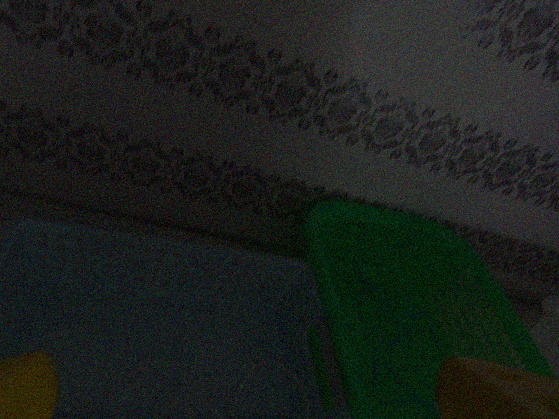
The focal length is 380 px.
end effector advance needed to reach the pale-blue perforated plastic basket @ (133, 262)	251mm
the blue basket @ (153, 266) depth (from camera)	378mm
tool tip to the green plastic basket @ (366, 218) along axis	374mm
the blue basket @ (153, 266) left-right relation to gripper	Left
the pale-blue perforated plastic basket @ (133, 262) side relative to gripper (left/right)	Left
